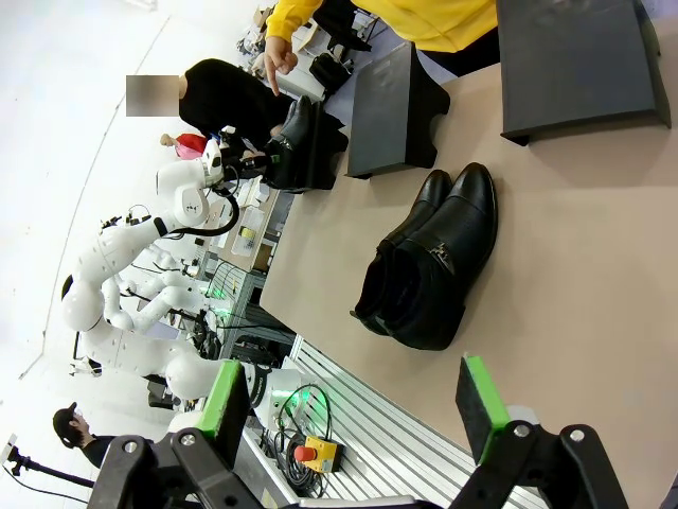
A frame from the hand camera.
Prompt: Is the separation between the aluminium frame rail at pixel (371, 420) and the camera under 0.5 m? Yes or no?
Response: No

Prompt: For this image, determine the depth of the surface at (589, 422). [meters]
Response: Approximately 0.29 m.

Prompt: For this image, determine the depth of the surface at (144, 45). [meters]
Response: That's 3.66 m.

